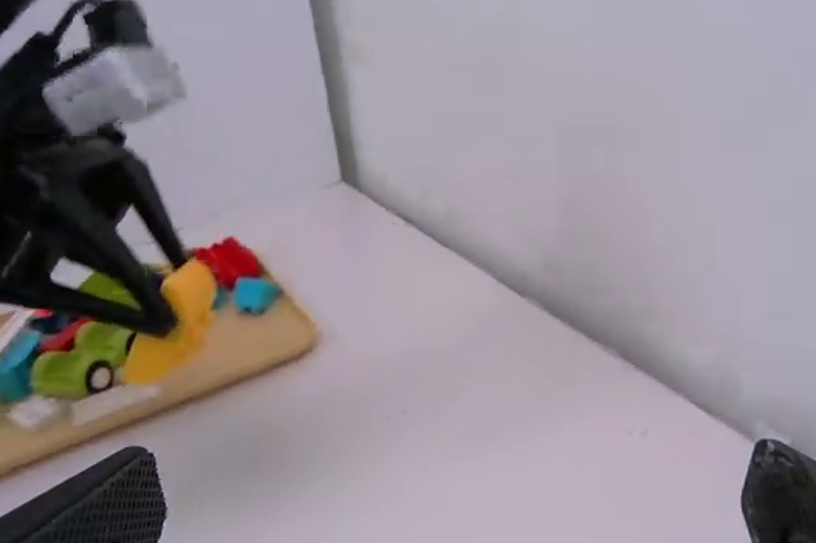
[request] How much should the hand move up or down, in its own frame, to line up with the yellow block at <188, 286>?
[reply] The up/down move of the end effector in its own frame that lines it up with the yellow block at <188, 286> is 7.5 cm down.
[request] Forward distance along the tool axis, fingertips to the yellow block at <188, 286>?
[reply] Around 19.7 cm forward.
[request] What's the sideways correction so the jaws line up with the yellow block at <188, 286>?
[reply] 13.2 cm left to line up with the yellow block at <188, 286>.
